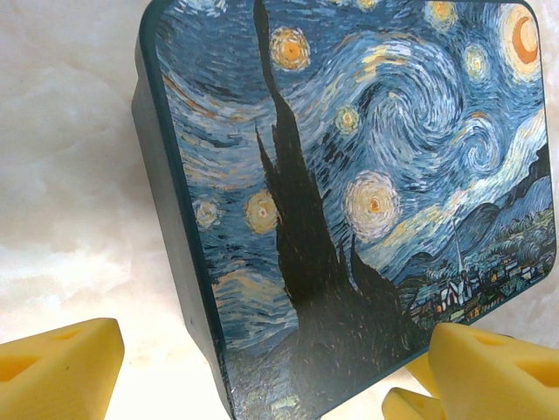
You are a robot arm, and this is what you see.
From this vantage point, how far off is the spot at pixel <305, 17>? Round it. 10 cm
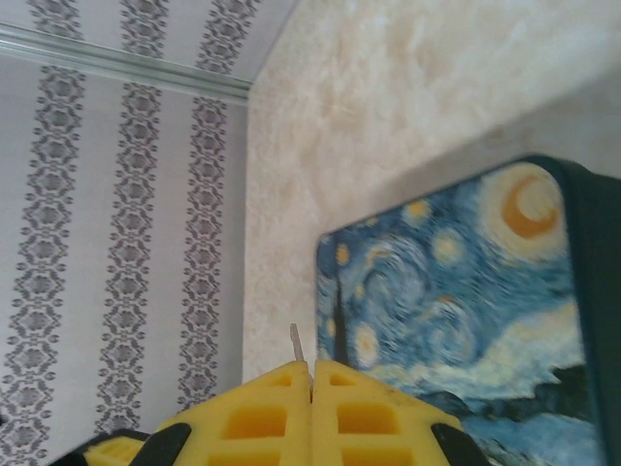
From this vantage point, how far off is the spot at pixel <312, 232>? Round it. 45 cm
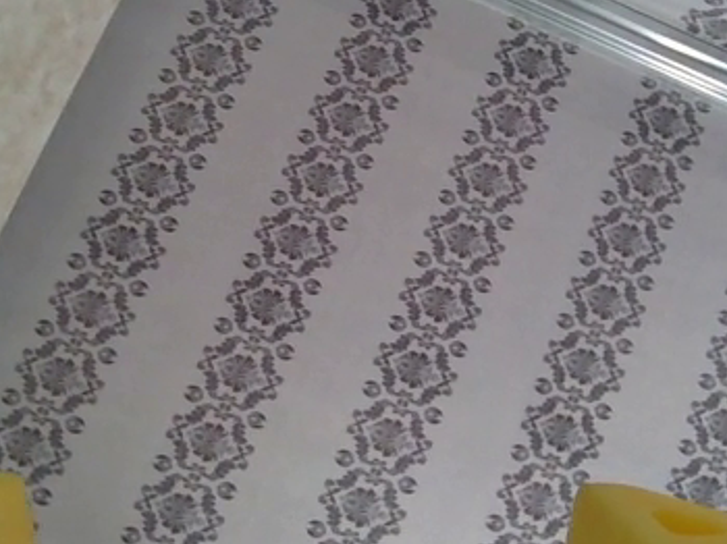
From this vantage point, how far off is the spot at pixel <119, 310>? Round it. 66 cm
